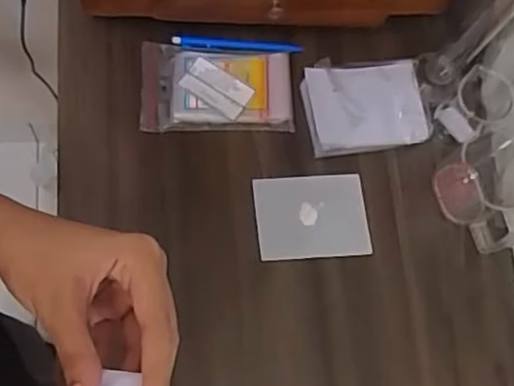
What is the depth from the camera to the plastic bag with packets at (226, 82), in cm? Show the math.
Edge pixels: (140, 86), (291, 86)
Actual size parallel to the image plane ≈ 15.7 cm
Apparent size = 291 - 140 = 151 px
Focal length ≈ 620 px
Depth = focal length · actual size / apparent size = 620 · 15.7 / 151 = 64.5 cm
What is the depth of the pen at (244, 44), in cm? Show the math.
Edge pixels: (170, 41), (302, 50)
Actual size parallel to the image plane ≈ 14.2 cm
Apparent size = √((302 - 170)² + (50 - 41)²) = 132 px
Depth = focal length · actual size / apparent size = 620 · 14.2 / 132 = 66.7 cm
